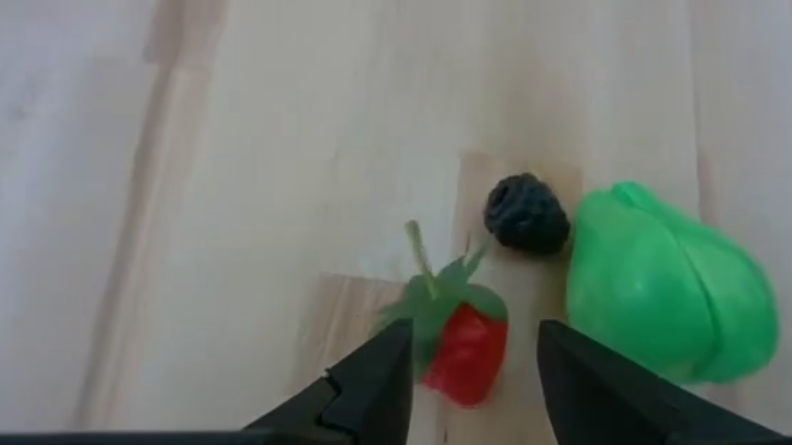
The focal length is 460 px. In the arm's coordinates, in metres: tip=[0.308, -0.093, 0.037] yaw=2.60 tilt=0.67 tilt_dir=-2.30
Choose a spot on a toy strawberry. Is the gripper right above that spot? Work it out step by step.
Toy strawberry: at (462, 343)
Where the gripper would land: (454, 352)
Error right in the picture ≈ 0.003 m
Error up in the picture ≈ 0.003 m
Picture right, in the arm's axes = (cos(yaw), sin(yaw)) = (cos(2.60), sin(2.60)) = (-0.857, 0.516)
Picture up, in the arm's axes = (-sin(yaw), cos(yaw)) = (-0.516, -0.857)
Move = error right × picture right + error up × picture up = 0.003 × (-0.857, 0.516) + 0.003 × (-0.516, -0.857) = (-0.004, -0.001) m
Target = tip + move = (0.308, -0.093) + (-0.004, -0.001) = (0.304, -0.094) m
Distance to move = √((-0.004)² + (-0.001)²) = 0.004 m
Lined up (within 0.02 m)? 0.004 < 0.02, so yes
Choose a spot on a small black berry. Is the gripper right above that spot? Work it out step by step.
Small black berry: at (527, 216)
Where the gripper would land: (454, 352)
Error right in the picture ≈ 0.026 m
Error up in the picture ≈ 0.046 m
Picture right, in the arm's axes = (cos(yaw), sin(yaw)) = (cos(2.60), sin(2.60)) = (-0.857, 0.516)
Picture up, in the arm's axes = (-sin(yaw), cos(yaw)) = (-0.516, -0.857)
Move = error right × picture right + error up × picture up = 0.026 × (-0.857, 0.516) + 0.046 × (-0.516, -0.857) = (-0.046, -0.026) m
Target = tip + move = (0.308, -0.093) + (-0.046, -0.026) = (0.262, -0.119) m
Distance to move = √((-0.046)² + (-0.026)²) = 0.053 m
Lined up (within 0.02 m)? 0.053 ≥ 0.02, so no
